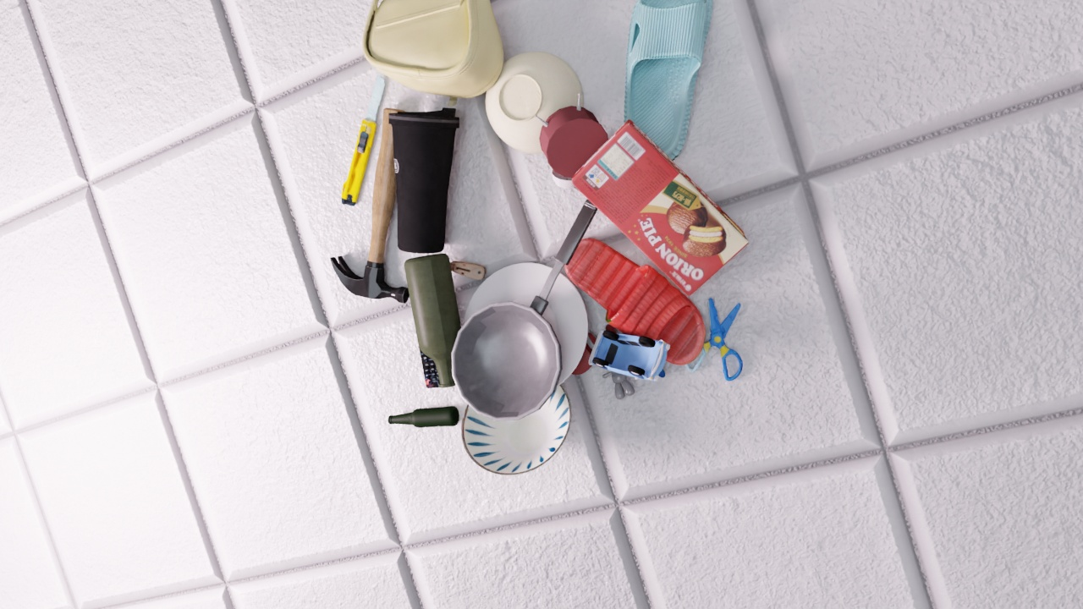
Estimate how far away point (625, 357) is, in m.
1.07
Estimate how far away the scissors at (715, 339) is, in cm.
113.7
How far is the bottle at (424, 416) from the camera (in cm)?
128.7
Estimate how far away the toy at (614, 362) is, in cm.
117.5
